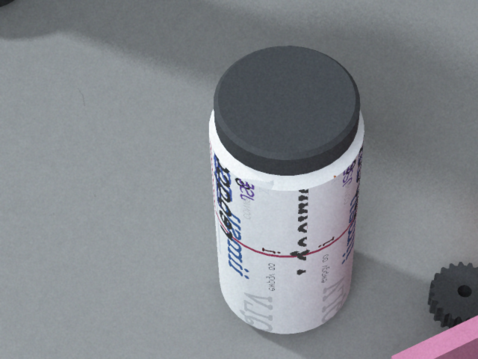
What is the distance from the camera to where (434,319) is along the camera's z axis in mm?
644

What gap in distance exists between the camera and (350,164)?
1.777 ft

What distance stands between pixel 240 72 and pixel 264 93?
1.6 centimetres

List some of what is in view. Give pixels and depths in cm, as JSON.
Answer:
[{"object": "jar", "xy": [286, 186], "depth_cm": 53.4}]

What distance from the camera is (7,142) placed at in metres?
0.717

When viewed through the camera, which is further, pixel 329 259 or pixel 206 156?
pixel 206 156

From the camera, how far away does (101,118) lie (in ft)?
2.378

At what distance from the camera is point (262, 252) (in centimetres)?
57.7

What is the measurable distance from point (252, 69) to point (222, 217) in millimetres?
73

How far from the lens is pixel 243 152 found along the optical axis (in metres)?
0.527

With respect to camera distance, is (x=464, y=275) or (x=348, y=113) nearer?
(x=348, y=113)

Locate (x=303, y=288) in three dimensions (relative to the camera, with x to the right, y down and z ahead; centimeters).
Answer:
(3.0, 5.1, 60.1)

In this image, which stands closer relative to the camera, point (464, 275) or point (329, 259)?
point (329, 259)

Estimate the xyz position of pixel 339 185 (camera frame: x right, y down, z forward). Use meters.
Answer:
(0.043, 0.003, 0.546)

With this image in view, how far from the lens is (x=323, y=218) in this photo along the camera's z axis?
0.558m

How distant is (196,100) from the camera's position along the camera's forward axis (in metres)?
0.731

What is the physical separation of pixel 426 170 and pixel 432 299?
0.295 feet
